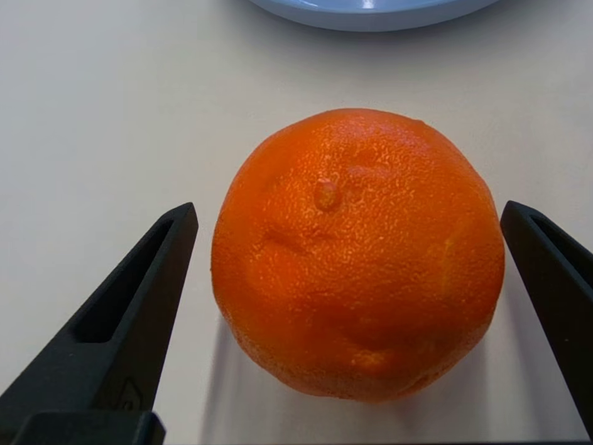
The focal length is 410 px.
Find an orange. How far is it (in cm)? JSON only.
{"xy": [358, 252], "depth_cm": 7.7}
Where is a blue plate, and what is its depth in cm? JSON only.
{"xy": [364, 19], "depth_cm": 16.7}
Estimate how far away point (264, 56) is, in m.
0.196
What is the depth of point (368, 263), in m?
0.076
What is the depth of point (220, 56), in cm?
20.1
